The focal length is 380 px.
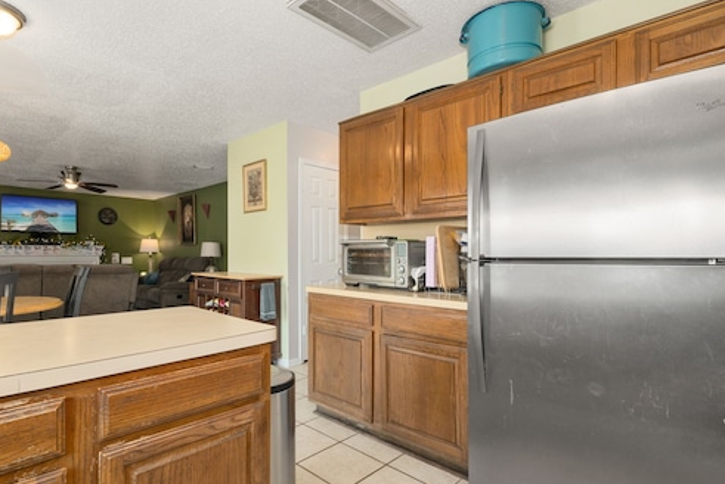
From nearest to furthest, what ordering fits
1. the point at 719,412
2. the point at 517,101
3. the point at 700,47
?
the point at 719,412
the point at 700,47
the point at 517,101

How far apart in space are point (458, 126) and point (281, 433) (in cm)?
183

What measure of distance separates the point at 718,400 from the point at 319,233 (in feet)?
11.2

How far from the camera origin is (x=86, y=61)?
251 centimetres

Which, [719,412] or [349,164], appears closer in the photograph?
[719,412]

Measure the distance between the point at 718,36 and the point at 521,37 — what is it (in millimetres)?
780

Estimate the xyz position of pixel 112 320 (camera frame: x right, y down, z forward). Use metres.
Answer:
(-0.82, 0.26, 1.18)

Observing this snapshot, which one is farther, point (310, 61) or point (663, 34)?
point (310, 61)

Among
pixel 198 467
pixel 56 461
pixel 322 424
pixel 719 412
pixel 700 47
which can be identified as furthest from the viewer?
pixel 322 424

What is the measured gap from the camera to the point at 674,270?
4.04 feet

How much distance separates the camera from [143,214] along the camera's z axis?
861 centimetres

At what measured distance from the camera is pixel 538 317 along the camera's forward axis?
144cm

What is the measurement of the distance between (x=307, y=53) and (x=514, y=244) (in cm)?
192

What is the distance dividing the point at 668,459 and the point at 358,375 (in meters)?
1.46

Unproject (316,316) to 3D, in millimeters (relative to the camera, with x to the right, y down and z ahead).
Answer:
(-320, 509, 2555)

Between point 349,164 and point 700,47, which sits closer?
point 700,47

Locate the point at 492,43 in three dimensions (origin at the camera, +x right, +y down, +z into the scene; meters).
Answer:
(0.68, -1.06, 2.16)

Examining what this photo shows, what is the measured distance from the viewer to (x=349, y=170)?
2.81 m

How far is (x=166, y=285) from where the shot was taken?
6.25 metres

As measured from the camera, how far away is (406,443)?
2.12 metres

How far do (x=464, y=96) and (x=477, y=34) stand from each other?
0.33 metres

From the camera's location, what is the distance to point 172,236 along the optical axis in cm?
817

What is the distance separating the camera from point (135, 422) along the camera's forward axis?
81 centimetres
